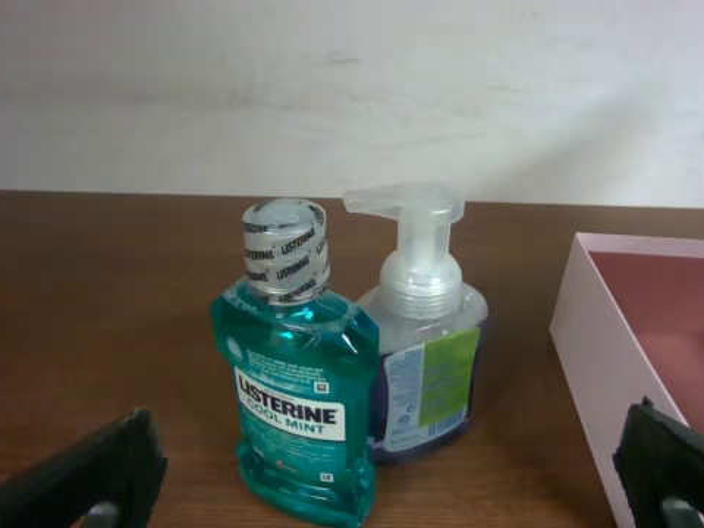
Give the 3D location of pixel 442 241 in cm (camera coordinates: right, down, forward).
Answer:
(4.3, -1.1, 22.1)

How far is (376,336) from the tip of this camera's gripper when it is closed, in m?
0.104

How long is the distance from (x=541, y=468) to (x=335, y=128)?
1.449 feet

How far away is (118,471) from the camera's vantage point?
0.276 feet

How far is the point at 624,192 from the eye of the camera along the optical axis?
0.596m

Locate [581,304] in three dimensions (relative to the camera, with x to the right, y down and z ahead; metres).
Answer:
(0.162, 0.028, 0.322)

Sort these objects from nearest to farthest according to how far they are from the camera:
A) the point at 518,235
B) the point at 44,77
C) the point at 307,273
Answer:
the point at 307,273 → the point at 518,235 → the point at 44,77

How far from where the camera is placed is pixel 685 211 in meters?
0.583

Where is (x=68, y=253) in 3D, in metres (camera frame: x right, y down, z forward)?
(-0.289, -0.011, 0.513)

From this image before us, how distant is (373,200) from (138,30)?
467 millimetres

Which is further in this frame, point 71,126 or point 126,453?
point 71,126

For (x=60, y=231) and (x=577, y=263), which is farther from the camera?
(x=60, y=231)

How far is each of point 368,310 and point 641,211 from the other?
510 mm

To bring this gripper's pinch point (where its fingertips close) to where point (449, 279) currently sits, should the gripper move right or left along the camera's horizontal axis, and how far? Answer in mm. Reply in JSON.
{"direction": "right", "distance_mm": 40}

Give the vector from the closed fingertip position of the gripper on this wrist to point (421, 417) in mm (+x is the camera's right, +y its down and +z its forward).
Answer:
(32, 52, 170)

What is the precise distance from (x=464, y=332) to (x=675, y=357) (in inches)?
9.27

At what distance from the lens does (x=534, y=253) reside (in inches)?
19.68

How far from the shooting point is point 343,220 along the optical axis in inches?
22.30

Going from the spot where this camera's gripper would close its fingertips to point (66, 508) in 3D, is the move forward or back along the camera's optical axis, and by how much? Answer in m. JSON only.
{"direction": "back", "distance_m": 0.023}

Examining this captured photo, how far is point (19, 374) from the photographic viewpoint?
0.362 m

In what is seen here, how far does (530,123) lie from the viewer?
0.563 m

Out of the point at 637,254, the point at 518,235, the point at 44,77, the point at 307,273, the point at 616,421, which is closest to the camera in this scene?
the point at 307,273

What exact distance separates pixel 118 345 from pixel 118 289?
0.083 meters

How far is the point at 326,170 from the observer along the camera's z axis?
611 mm

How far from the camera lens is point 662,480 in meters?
0.076

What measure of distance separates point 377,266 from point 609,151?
344mm
